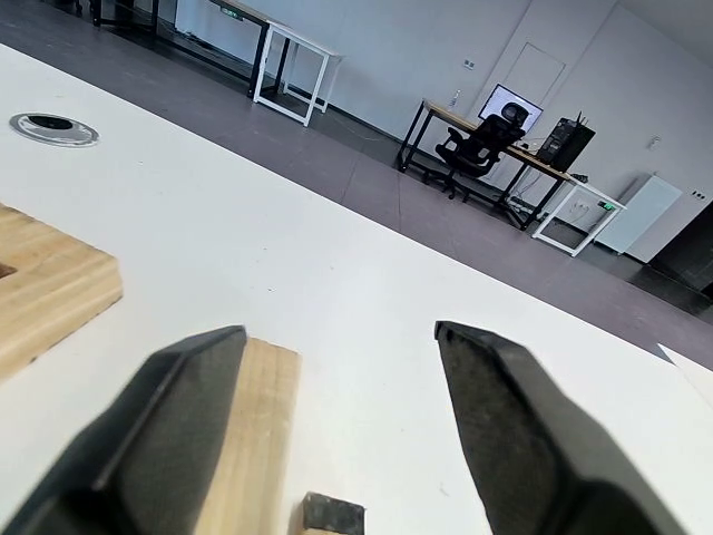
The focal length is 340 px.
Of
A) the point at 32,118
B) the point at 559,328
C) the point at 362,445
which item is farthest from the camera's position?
the point at 559,328

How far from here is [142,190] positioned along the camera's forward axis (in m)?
0.272

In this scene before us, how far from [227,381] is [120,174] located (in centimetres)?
27.3

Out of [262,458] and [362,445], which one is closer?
[262,458]

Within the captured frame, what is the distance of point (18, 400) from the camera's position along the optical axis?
134 mm

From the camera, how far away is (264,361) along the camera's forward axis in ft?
0.558

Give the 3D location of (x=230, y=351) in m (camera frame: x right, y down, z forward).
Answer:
(-0.033, 0.016, 0.090)

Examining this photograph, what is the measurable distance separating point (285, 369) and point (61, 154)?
266 millimetres

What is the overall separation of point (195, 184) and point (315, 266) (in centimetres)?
13.7

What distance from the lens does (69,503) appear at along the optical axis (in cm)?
4.6

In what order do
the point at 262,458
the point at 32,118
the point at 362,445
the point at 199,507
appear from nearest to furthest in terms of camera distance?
1. the point at 199,507
2. the point at 262,458
3. the point at 362,445
4. the point at 32,118

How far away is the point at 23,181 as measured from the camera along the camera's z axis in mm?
227

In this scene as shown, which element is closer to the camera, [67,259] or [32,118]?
[67,259]

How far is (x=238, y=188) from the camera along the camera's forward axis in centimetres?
33.4

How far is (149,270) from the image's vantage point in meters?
0.215

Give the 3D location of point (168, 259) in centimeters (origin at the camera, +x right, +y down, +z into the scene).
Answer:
(-12.5, -2.1, 22.9)

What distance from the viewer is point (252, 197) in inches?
13.03

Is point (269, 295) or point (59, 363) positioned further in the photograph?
point (269, 295)

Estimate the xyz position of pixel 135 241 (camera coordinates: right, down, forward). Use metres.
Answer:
(-0.147, -0.033, 0.228)

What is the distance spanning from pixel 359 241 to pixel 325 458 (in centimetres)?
22.7

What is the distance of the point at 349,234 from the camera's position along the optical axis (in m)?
0.354

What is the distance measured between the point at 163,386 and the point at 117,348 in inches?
5.29

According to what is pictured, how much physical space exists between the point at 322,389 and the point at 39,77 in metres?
0.440
